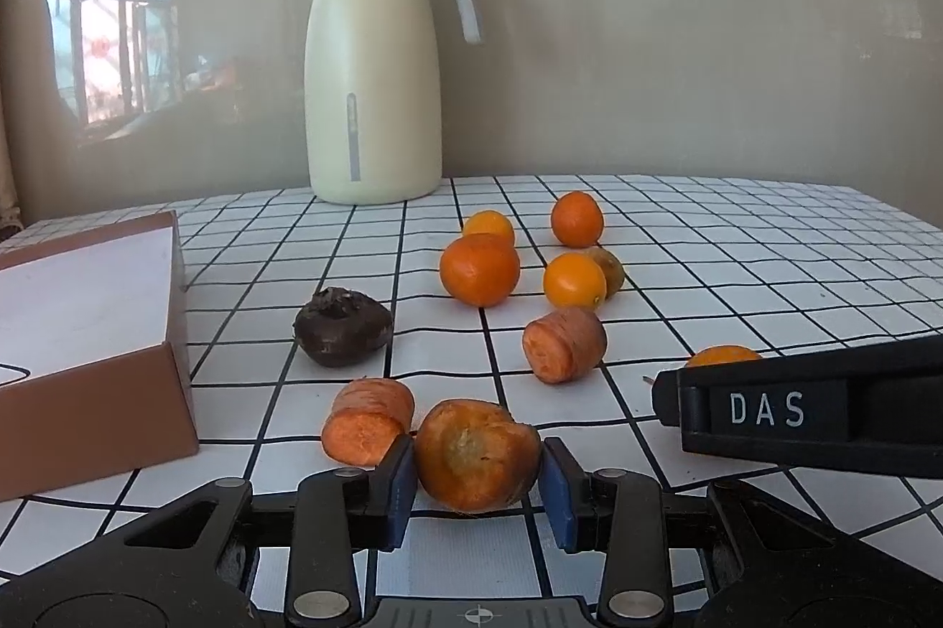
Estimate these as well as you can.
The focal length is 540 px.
Which side of the image would the dark wrinkled fruit at (342, 325) move toward on its way to the brown-sided box at (47, 357), the left or the right? left
I'm curious, is the dark wrinkled fruit at (342, 325) narrower than 8.5 cm? Return a boolean. true
